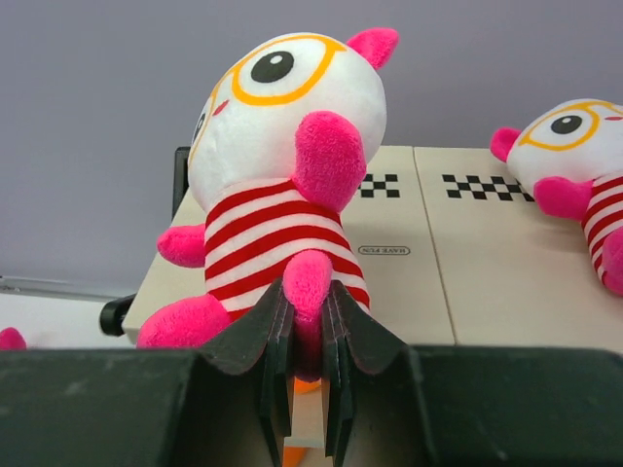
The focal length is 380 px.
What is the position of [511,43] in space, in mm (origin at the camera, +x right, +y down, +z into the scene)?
(222, -208, 417)

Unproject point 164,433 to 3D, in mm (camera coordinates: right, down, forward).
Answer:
(-11, 15, 29)

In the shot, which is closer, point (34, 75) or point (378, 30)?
point (378, 30)

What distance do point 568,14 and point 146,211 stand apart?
2.130 ft

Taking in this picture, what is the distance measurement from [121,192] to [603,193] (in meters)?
0.652

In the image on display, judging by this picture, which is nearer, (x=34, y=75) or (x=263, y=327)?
(x=263, y=327)

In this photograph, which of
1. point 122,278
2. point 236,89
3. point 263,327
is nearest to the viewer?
point 263,327

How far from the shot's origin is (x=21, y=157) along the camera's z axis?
2.037ft

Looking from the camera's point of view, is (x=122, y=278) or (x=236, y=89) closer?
(x=236, y=89)

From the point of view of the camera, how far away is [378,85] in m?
0.180

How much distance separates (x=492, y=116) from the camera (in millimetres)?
475

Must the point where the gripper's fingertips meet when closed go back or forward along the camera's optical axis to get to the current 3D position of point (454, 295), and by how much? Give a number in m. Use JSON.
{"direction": "forward", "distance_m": 0.132}

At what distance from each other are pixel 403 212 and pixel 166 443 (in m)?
0.336

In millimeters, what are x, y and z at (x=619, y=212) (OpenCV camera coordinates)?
(214, -14, 261)

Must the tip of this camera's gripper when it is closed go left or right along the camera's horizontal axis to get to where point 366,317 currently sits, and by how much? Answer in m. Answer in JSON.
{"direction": "right", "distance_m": 0.018}

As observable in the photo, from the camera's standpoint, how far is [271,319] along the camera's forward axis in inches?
3.79

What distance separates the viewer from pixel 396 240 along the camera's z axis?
323mm

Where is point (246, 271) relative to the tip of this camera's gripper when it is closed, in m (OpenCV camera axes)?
(-0.022, -0.003, 0.005)

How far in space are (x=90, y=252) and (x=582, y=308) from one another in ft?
2.685

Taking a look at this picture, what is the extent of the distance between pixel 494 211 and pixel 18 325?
2.973 ft

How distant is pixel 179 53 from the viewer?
0.476 m

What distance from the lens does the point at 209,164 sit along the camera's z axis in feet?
0.595

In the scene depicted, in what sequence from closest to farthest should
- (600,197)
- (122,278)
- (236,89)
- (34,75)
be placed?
1. (236,89)
2. (600,197)
3. (34,75)
4. (122,278)

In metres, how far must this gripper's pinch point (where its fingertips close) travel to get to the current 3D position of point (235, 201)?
0.048

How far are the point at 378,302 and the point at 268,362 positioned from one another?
0.724ft

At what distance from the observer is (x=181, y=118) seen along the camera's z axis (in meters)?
0.534

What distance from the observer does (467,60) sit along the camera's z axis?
43.4 centimetres
